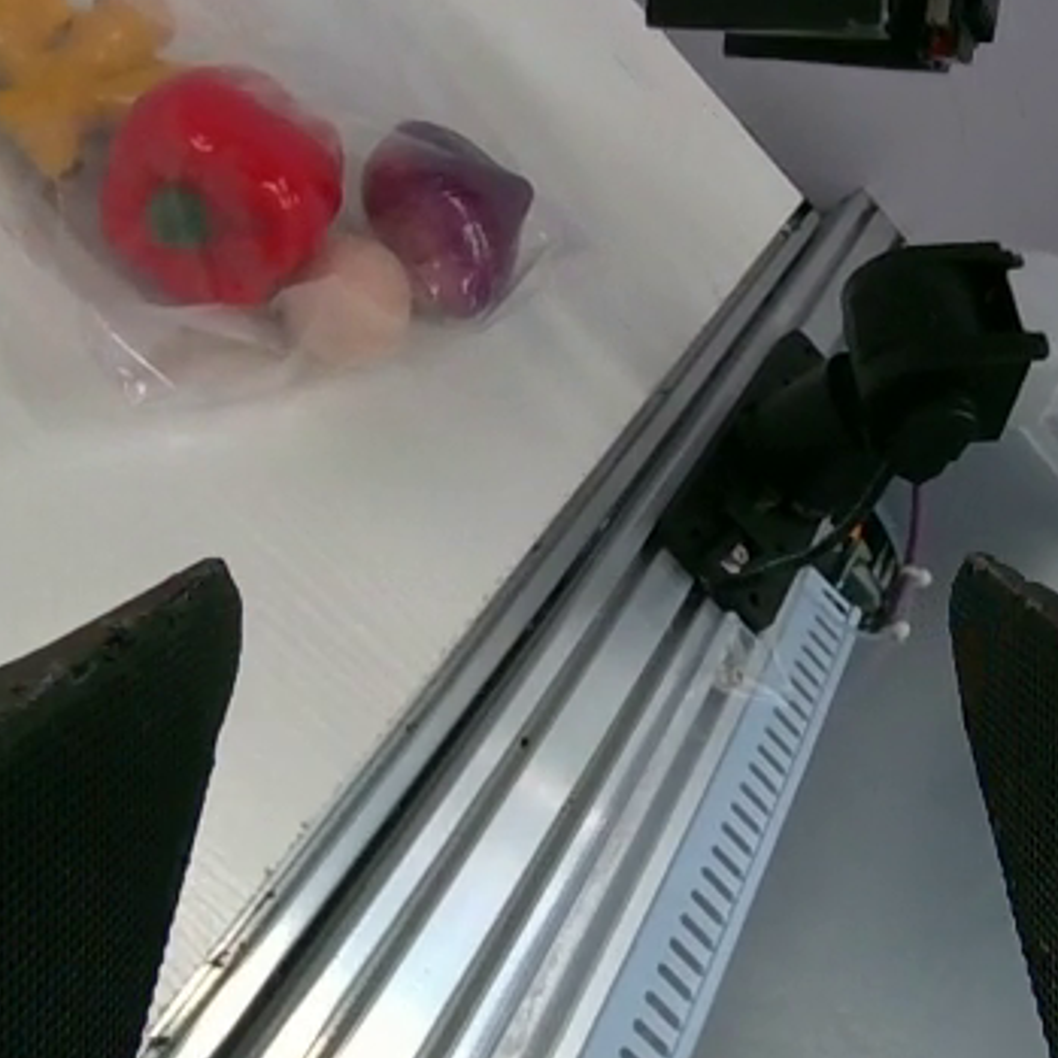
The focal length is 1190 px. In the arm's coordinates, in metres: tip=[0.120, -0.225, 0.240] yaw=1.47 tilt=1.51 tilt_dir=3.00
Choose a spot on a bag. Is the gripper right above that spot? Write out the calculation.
Bag: at (113, 101)
Where the gripper would land: (28, 931)
Error right in the picture: about -0.049 m, after correcting for the viewing angle (in raw pixels, the point is right of the landing spot)
Error up in the picture: about 0.270 m
Picture right, in the arm's axes = (cos(yaw), sin(yaw)) = (cos(1.47), sin(1.47)) = (0.101, 0.995)
Picture up, in the arm's axes = (-sin(yaw), cos(yaw)) = (-0.995, 0.101)
Move = error right * picture right + error up * picture up = -0.049 * (0.101, 0.995) + 0.270 * (-0.995, 0.101) = (-0.274, -0.021) m
Goal = tip + move = (0.120, -0.225) + (-0.274, -0.021) = (-0.154, -0.246) m
Length of the move = sqrt((-0.274)^2 + (-0.021)^2) = 0.275 m
Lined up (within 0.02 m)? 0.275 >= 0.02, so no
